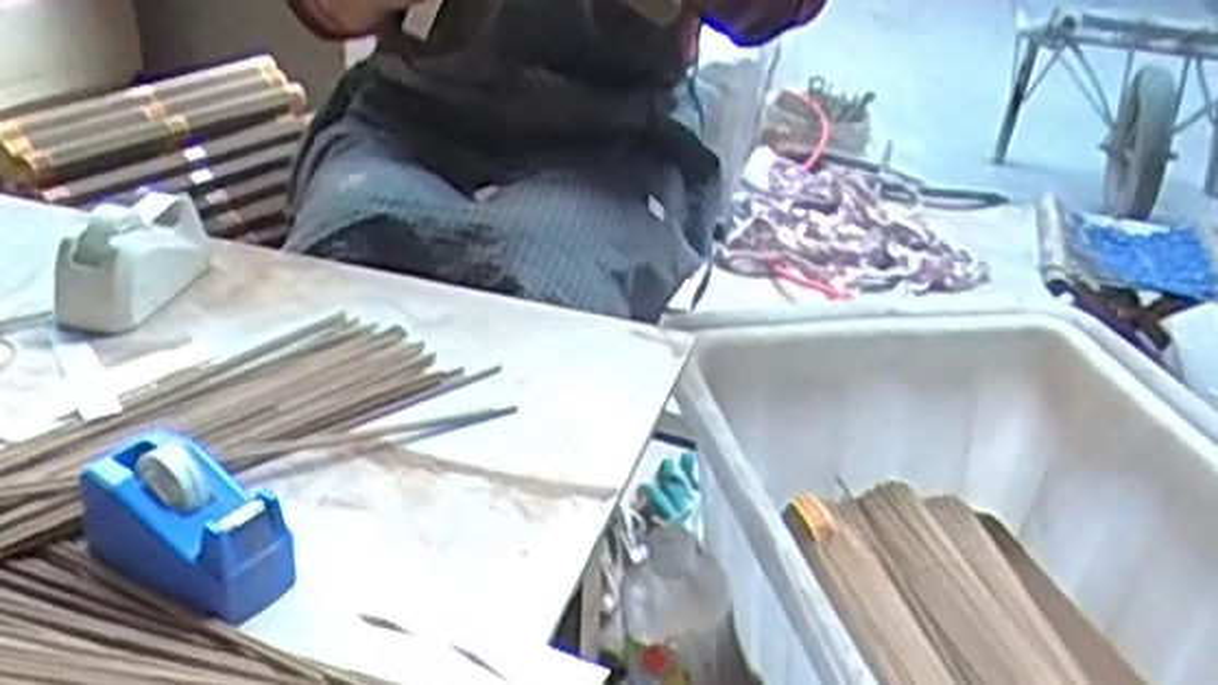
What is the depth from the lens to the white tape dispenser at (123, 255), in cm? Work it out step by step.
Edges: (54, 317), (195, 205)
True size parallel to the image plane ≈ 12.2 cm
Size in the image = √((195 - 54)² + (317 - 205)²) = 180 px
Focal length ≈ 1240 px
Depth = focal length × true size / size in the image = 1240 × 12.2 / 180 = 84.0 cm
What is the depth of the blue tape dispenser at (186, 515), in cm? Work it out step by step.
Edges: (86, 464), (293, 585)
True size parallel to the image plane ≈ 11.5 cm
Size in the image = √((293 - 86)² + (585 - 464)²) = 240 px
Depth = focal length × true size / size in the image = 1240 × 11.5 / 240 = 59.4 cm
